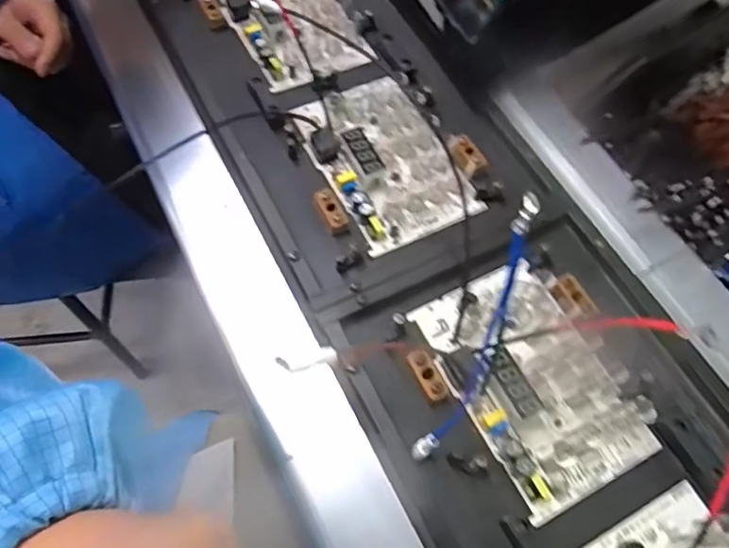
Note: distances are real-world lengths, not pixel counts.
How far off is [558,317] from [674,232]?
115 millimetres

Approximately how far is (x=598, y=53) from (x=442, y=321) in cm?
28.7

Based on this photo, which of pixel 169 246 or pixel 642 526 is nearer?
pixel 642 526

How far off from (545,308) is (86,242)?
52.4 cm

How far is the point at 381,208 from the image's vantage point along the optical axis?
38.5 cm

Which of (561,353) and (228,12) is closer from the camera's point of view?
(561,353)

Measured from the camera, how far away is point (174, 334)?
113.7 cm

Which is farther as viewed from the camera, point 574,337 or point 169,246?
point 169,246

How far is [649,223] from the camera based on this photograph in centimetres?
39.2

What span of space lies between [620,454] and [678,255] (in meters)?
0.142

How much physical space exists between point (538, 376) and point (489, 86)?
0.256m

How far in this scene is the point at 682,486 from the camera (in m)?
0.315

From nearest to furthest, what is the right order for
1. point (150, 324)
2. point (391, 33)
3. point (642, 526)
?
point (642, 526) < point (391, 33) < point (150, 324)

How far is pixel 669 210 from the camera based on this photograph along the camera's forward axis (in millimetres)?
391

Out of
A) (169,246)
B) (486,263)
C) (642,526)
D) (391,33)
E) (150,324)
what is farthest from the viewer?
(150,324)

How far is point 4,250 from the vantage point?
610mm

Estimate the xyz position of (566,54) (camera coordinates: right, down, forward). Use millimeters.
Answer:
(164, -179, 463)

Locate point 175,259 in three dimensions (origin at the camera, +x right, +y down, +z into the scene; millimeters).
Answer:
(-239, -19, 719)

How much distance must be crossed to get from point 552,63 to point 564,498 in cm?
33.7

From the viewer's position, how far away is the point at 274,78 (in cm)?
43.6

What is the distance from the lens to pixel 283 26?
44.7 cm

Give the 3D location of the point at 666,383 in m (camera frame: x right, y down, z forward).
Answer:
(0.178, 0.064, 0.335)

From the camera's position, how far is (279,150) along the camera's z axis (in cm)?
40.5
